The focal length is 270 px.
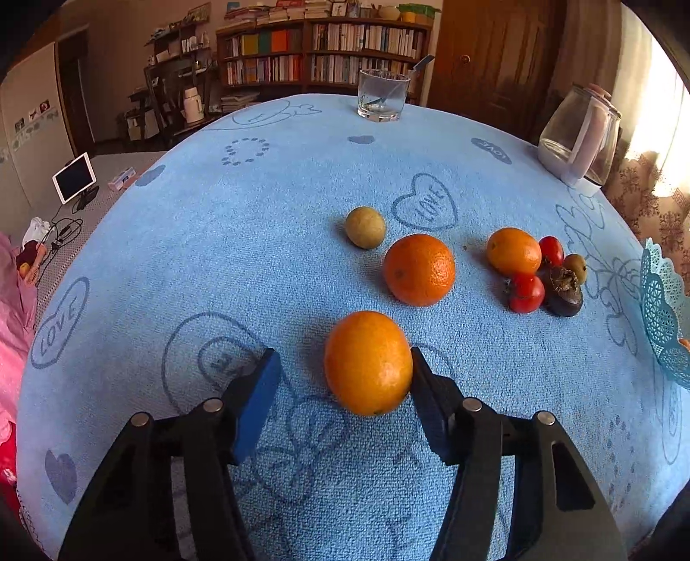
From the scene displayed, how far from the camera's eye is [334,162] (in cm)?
23.4

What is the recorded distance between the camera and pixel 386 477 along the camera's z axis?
0.09 m

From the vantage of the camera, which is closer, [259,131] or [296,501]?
[296,501]

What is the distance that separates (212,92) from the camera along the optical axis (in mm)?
1654

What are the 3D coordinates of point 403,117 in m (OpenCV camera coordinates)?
(0.097, -0.267, 0.357)

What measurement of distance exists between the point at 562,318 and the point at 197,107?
6.558ft

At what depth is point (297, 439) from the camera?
0.10 meters

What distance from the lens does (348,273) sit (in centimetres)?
15.7

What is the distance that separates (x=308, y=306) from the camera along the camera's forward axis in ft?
0.46

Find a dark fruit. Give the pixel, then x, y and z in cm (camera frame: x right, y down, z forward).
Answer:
[564, 291], at (15.6, 0.5, 13.9)

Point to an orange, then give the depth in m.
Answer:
(368, 362), 0.093 m

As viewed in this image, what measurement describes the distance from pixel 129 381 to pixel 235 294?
0.262 feet

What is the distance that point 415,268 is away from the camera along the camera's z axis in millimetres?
127

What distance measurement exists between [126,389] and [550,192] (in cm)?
46.7

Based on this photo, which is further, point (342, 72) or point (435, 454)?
point (342, 72)

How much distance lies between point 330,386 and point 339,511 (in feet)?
0.18

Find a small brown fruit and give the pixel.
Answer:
[576, 266]

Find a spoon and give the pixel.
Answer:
(423,63)

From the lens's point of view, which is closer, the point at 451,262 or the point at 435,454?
the point at 435,454

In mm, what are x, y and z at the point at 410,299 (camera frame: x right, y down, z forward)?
(35, 8, 134)

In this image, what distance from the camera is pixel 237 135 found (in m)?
0.26

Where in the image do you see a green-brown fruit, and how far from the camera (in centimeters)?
(365, 227), 15.9 centimeters
